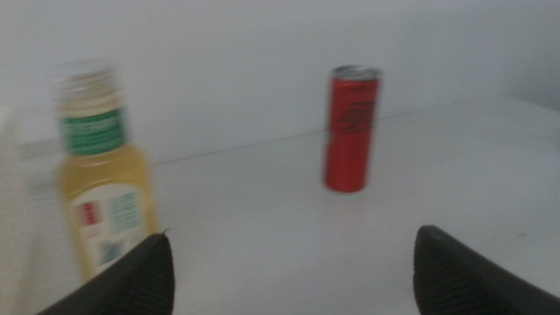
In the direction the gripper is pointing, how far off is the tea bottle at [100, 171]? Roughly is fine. 15 centimeters
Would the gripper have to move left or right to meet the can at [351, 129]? Right
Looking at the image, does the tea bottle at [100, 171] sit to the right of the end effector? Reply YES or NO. NO
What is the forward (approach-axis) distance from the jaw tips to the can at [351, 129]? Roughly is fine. 32 centimeters
